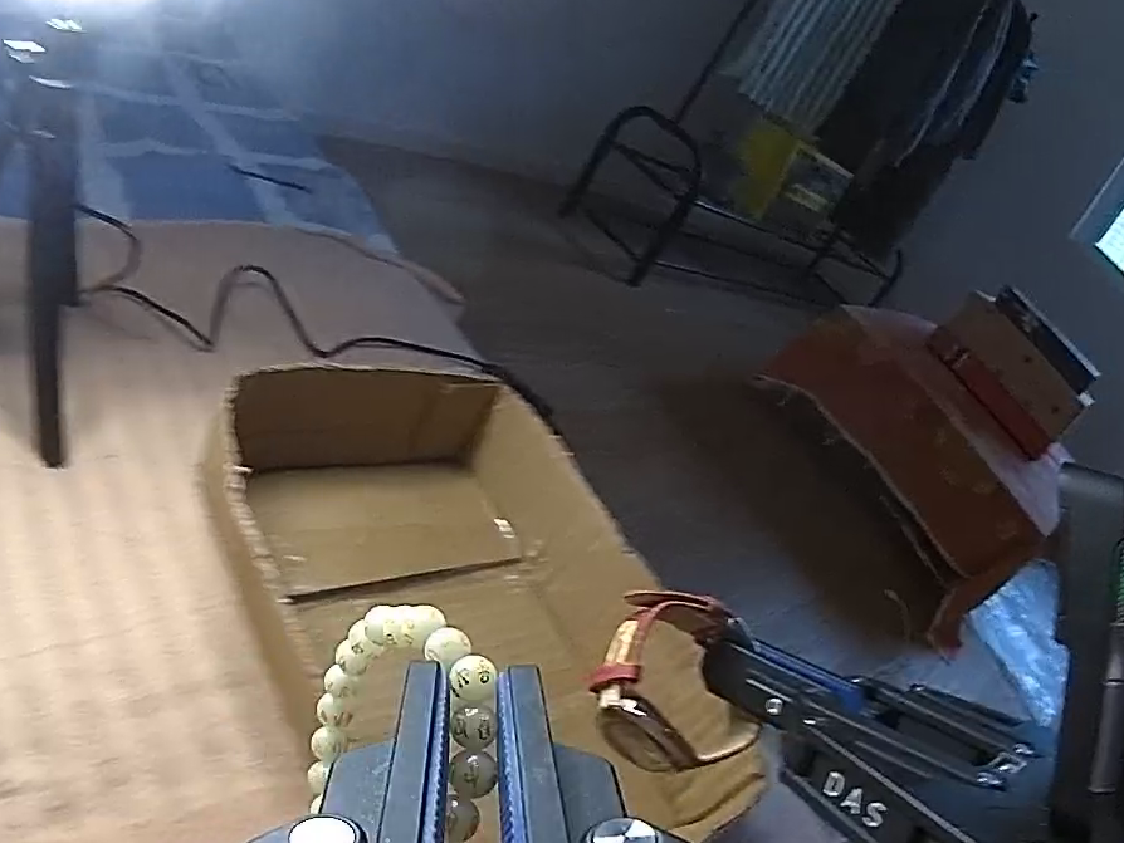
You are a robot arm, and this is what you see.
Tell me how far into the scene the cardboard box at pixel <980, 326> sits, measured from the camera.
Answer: 151.4 centimeters
